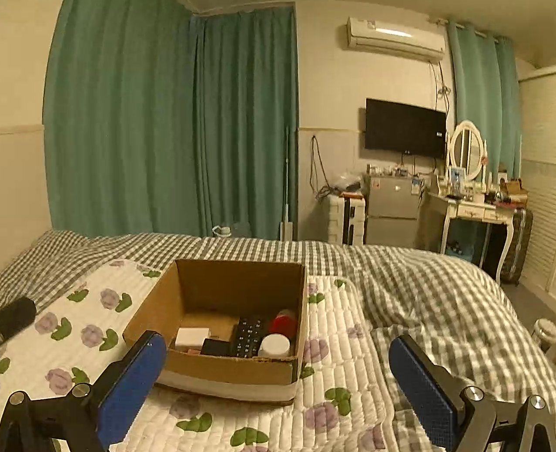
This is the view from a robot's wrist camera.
(1) What's the distance from my viewpoint to the spot at (270, 92), in centimeters? Roughly is fine. Write numbers in words.
Solution: two hundred nineteen centimetres
(2) How much distance separates the camera from the spot at (242, 356), in centimeters? Roughly is fine. Write numbers in words.
Solution: thirty-six centimetres
(3) Guess how far the spot at (503, 202) is from the lens. (in centimeters) Roughly is fine. Write numbers in words.
Solution: one hundred sixty-two centimetres
(4) Distance of the spot at (425, 308) from camera < 17 centimetres?
Solution: no
(5) Depth to the spot at (269, 210), please. (in centimeters) Roughly is fine. Write numbers in words.
Solution: two hundred forty-three centimetres
(6) What's the depth of the spot at (321, 292) in this frame, in centimeters? Roughly is fine. Write numbers in words.
Solution: fifty-one centimetres
(7) The spot at (343, 366) — depth, in centimeters? Roughly is fine. Write numbers in words.
Solution: thirty-two centimetres
